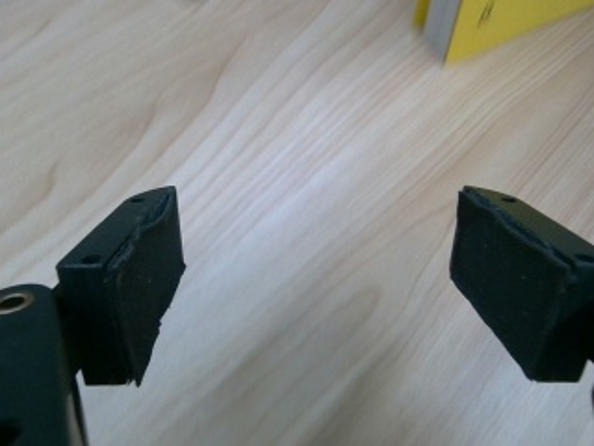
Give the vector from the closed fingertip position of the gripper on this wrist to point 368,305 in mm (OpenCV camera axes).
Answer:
(16, 26, 24)

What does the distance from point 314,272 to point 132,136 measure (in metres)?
0.101

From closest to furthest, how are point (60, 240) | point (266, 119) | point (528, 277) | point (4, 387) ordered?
point (4, 387)
point (528, 277)
point (60, 240)
point (266, 119)

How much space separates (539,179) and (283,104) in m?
0.110

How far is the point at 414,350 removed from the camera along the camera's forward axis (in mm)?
128

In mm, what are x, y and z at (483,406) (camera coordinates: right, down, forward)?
(55, 54, 120)

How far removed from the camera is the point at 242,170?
0.541ft

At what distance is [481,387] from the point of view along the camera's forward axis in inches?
4.81

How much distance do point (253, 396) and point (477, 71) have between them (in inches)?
6.81

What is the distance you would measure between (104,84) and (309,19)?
109 mm

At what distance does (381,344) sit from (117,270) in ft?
0.290

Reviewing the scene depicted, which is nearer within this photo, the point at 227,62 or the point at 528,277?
the point at 528,277

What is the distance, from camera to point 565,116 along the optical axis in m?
0.175

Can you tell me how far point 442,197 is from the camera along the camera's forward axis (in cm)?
15.6

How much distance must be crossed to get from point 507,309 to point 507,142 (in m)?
0.114

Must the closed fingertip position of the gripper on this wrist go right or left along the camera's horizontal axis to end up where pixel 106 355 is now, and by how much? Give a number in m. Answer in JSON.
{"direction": "left", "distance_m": 0.043}

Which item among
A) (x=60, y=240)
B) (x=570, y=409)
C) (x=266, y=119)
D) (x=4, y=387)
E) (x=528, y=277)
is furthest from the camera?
(x=266, y=119)

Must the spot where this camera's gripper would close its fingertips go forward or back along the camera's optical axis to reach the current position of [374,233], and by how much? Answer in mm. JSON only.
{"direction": "forward", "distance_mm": 38}

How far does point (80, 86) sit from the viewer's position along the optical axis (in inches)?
7.58

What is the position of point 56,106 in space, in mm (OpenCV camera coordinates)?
(-113, -54, 186)

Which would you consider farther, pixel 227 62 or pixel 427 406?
pixel 227 62

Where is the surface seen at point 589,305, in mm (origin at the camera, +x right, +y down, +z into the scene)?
(46, 13, 64)

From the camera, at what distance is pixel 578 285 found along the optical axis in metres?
0.063

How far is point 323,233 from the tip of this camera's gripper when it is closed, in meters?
0.038

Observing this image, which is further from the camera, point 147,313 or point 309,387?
point 309,387

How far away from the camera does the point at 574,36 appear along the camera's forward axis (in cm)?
20.1

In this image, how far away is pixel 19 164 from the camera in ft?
0.557
